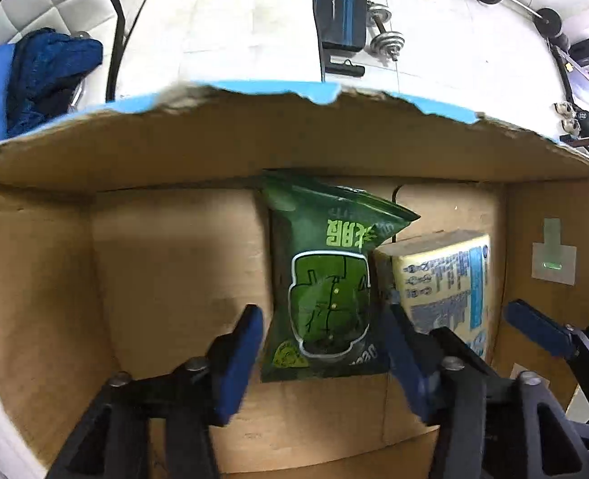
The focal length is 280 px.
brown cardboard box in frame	YES.
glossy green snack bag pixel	(327, 282)
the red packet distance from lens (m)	Not found.
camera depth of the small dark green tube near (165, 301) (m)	Can't see any small dark green tube.
